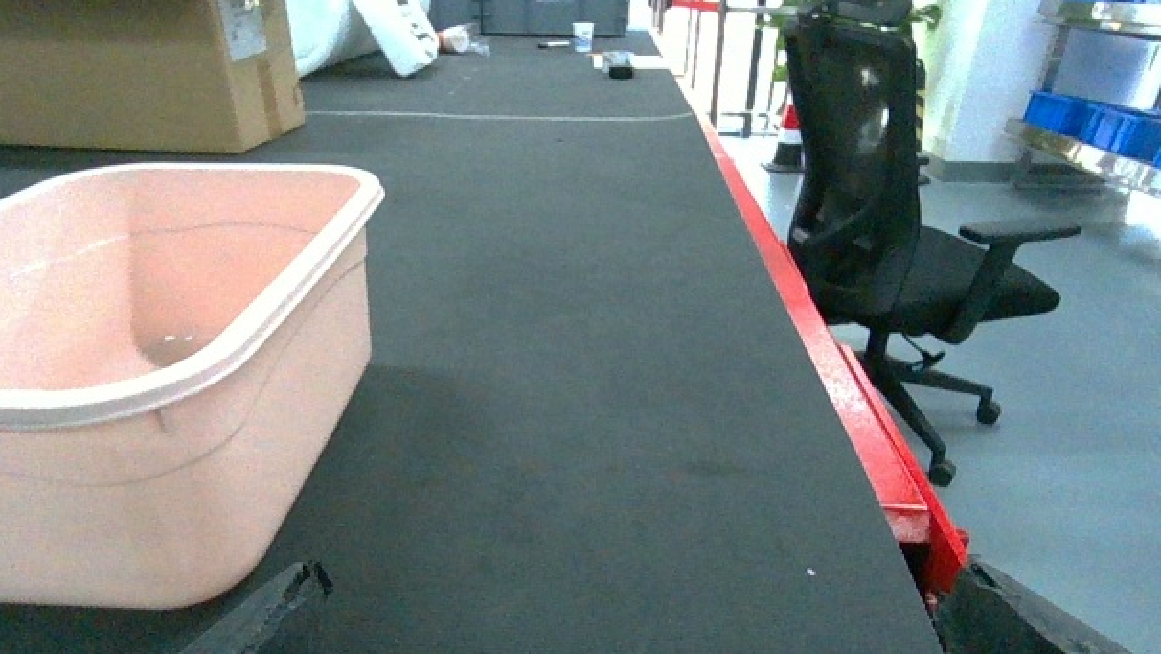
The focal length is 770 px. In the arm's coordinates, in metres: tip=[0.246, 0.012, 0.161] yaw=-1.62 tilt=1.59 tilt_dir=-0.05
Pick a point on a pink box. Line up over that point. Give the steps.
Pink box: pixel (136, 386)
Spot straight below the gripper: below the image
Gap right in the image ≈ -0.168 m
Gap up in the image ≈ 0.174 m
Image right, in the arm's axes = (cos(yaw), sin(yaw)) = (cos(-1.62), sin(-1.62)) = (-0.049, -0.999)
Image up, in the arm's axes = (-sin(yaw), cos(yaw)) = (0.999, -0.049)
Move = gap right × image right + gap up × image up = -0.168 × (-0.049, -0.999) + 0.174 × (0.999, -0.049) = (0.182, 0.159) m
New position = tip + move = (0.246, 0.012) + (0.182, 0.159) = (0.428, 0.171) m
Distance to move = √(0.182² + 0.159²) = 0.242 m
Already lined up (within 0.02 m)? 0.242 ≥ 0.02, so no
